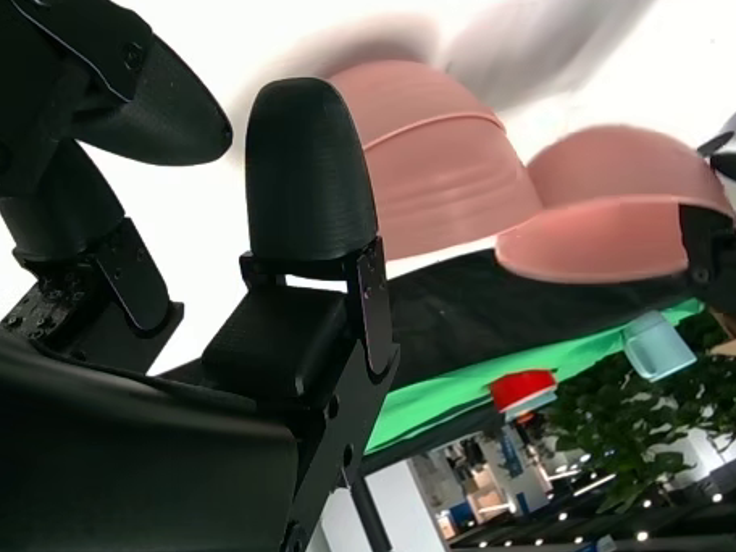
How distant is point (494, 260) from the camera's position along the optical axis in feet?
3.057

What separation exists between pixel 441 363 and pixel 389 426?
0.164 metres

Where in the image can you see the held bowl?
(615, 205)

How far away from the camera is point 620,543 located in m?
4.744

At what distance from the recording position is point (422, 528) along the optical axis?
6.915 ft

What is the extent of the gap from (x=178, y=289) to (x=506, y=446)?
5050 mm

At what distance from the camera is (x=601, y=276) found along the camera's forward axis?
15.60 inches

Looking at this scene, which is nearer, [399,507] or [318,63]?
[318,63]

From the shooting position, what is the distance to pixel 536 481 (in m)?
5.081

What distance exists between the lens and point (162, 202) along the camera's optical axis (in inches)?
13.70

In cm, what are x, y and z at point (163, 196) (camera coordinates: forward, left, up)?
(34.2, 11.2, 4.4)

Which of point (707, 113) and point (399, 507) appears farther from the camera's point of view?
point (399, 507)

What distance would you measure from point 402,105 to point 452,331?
24.80 inches

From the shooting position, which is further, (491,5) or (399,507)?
(399,507)

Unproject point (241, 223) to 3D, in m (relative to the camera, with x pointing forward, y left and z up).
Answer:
(0.414, 0.084, 0.034)

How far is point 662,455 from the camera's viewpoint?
12.455 ft

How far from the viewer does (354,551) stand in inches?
72.10

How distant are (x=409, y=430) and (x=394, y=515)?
114.8 centimetres
